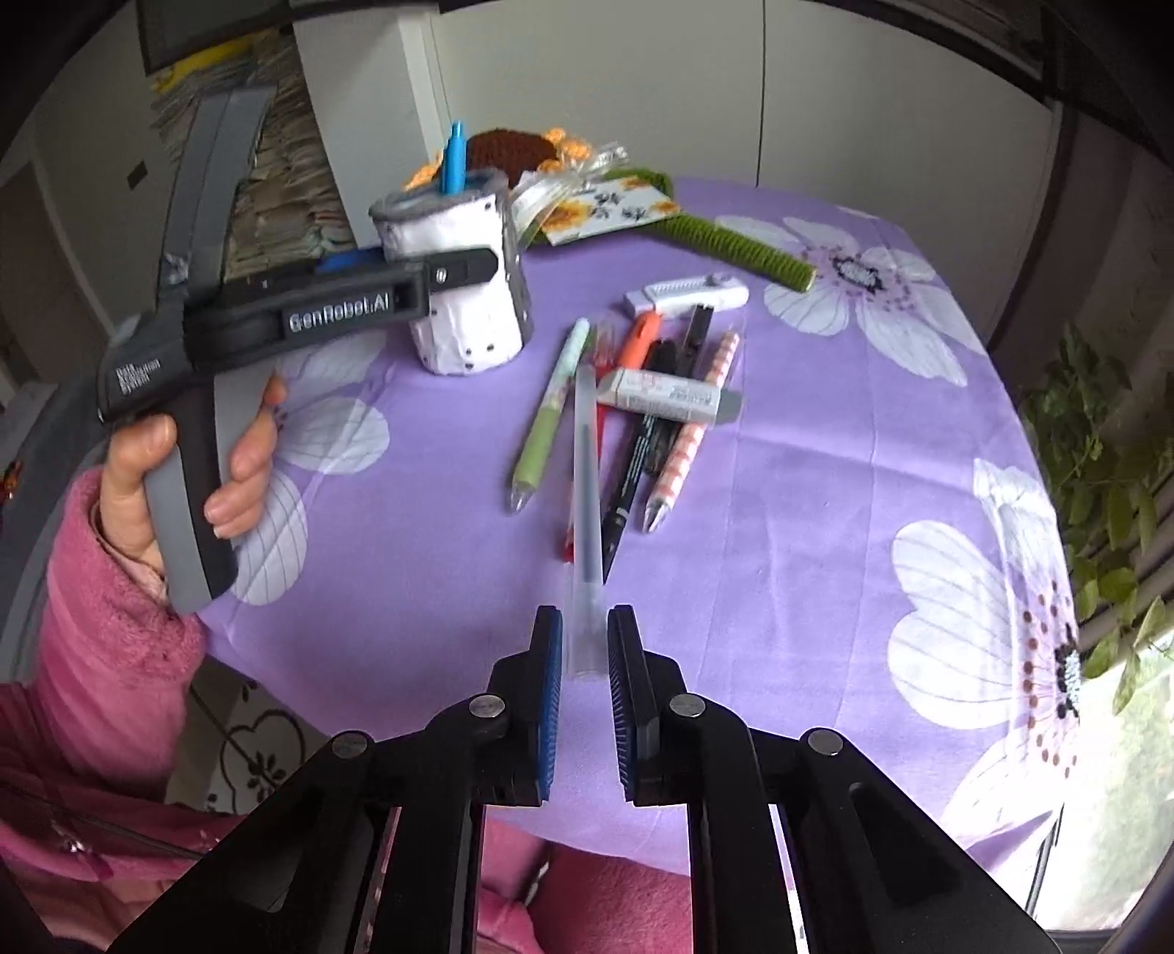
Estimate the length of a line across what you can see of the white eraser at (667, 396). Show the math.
True span ≈ 6.3 cm
Edge pixels: (599, 383), (740, 411)
Span in pixels = sqrt((740 - 599)^2 + (411 - 383)^2) = 144 px
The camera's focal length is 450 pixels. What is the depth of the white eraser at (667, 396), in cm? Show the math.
Depth = focal length * true span / span in pixels = 450 * 6.3 / 144 = 19.7 cm
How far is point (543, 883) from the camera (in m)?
0.22
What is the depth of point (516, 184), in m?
0.34
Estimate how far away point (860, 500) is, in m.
0.17
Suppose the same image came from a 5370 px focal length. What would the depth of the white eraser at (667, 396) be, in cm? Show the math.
Depth = focal length * true span / span in pixels = 5370 * 6.3 / 144 = 234.9 cm
